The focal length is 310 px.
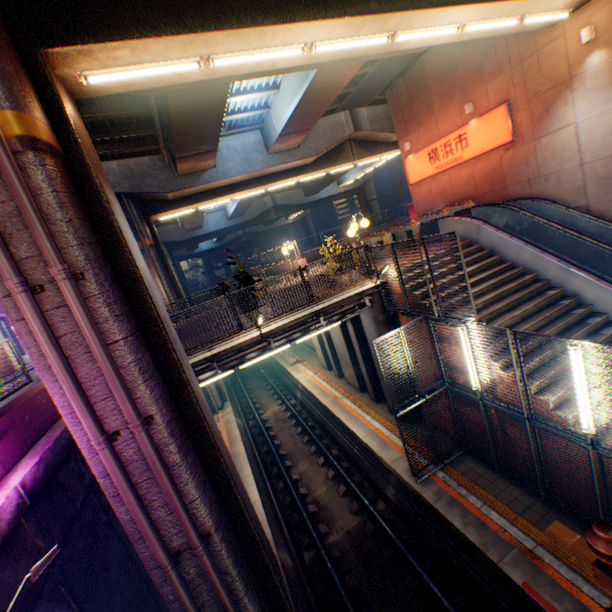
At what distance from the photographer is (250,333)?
961cm

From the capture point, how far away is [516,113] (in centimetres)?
1283

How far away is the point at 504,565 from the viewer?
22.7 feet

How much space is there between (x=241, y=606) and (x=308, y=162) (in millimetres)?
21271

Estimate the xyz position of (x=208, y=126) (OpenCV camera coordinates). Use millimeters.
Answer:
(-4024, -7434, 12688)

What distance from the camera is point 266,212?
42.3m

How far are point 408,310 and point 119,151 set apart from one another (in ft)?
51.8

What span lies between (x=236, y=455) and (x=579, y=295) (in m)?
14.5

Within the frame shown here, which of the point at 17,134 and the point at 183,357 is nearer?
the point at 17,134

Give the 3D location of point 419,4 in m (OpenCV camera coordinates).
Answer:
(2.69, -7.17, 7.27)

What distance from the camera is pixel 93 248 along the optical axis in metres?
4.89

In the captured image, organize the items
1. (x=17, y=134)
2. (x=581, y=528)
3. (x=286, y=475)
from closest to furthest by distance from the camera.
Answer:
(x=17, y=134) → (x=581, y=528) → (x=286, y=475)

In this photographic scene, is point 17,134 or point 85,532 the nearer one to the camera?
point 17,134

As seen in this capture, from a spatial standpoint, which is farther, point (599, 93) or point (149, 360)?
point (599, 93)

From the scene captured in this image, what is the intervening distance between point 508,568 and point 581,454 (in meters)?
3.05

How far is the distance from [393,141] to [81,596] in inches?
1054

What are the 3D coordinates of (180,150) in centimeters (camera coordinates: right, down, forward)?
(-576, -712, 1402)

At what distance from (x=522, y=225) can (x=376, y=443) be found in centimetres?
1023

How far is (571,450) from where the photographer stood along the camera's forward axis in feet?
22.8

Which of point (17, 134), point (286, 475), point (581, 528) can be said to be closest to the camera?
point (17, 134)

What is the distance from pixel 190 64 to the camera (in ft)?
21.0

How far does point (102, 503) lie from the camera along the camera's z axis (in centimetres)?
667

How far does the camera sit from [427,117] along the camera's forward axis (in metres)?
16.6
